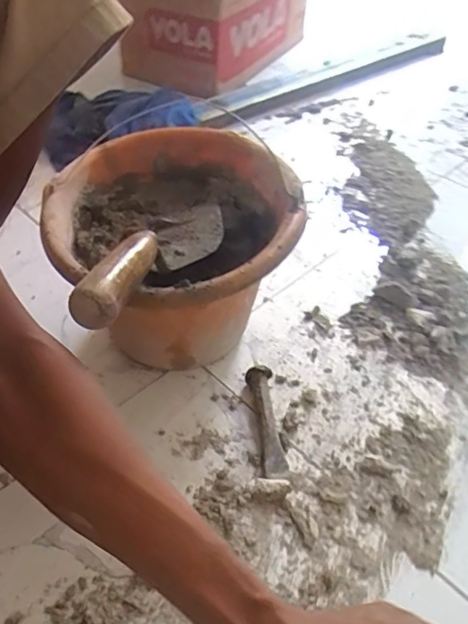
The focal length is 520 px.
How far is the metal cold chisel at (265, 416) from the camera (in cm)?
50.6
